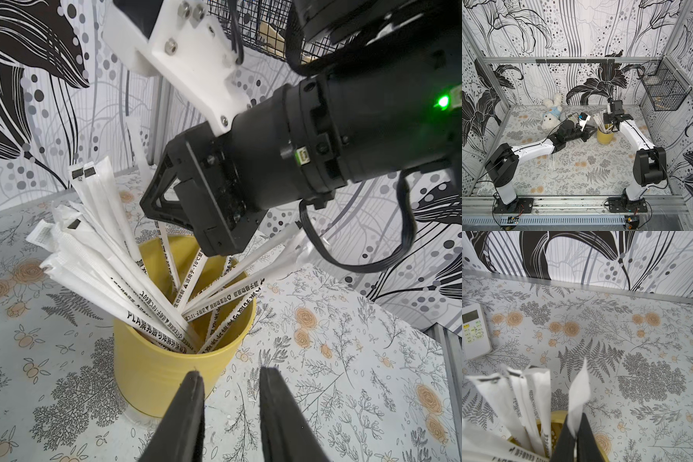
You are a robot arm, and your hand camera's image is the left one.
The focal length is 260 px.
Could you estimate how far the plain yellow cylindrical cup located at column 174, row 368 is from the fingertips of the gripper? 0.100 m
